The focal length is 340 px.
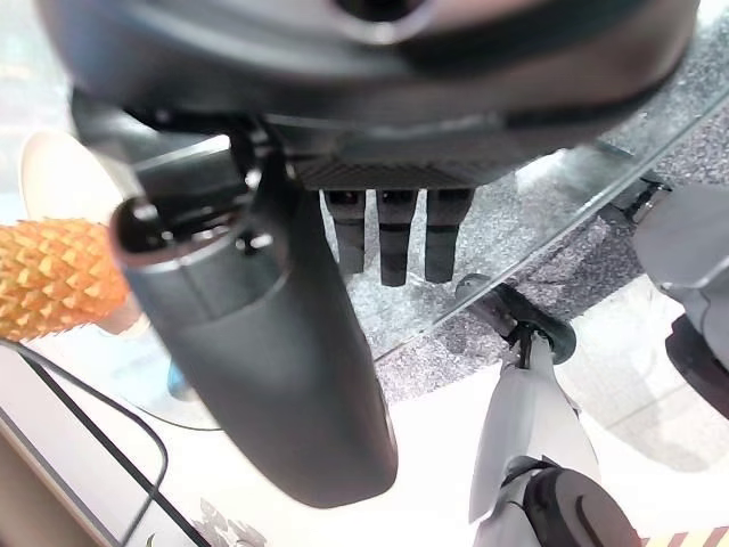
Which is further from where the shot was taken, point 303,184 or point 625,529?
point 625,529

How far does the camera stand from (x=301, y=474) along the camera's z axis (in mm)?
78

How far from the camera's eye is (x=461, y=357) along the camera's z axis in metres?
0.666

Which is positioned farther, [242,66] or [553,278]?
[553,278]

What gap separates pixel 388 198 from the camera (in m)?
0.127

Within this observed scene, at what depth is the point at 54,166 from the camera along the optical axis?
267mm

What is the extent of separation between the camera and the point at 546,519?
8.61 inches

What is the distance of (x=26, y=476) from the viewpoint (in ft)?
4.560

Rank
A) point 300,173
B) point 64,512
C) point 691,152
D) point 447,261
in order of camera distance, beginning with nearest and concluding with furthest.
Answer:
point 300,173 < point 447,261 < point 691,152 < point 64,512

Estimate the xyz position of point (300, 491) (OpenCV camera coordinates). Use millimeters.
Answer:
(-15, 51, 84)

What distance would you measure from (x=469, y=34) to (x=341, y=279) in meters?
0.044

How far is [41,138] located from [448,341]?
62.2 cm

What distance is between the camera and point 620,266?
0.525 m

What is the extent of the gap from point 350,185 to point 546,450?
1.017 ft

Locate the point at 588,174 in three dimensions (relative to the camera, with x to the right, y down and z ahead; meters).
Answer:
(0.103, -0.049, 0.153)

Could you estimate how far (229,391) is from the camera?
60 mm

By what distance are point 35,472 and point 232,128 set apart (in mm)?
2067

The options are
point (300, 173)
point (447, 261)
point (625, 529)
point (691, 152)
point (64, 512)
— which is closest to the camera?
point (300, 173)

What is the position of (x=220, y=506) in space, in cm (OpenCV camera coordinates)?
(-52.6, 83.6, 128.6)

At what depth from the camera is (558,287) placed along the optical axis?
0.579 metres

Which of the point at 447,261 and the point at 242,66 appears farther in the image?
the point at 447,261

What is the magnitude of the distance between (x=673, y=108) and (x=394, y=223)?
11.7 cm

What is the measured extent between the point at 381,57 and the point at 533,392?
0.381 metres
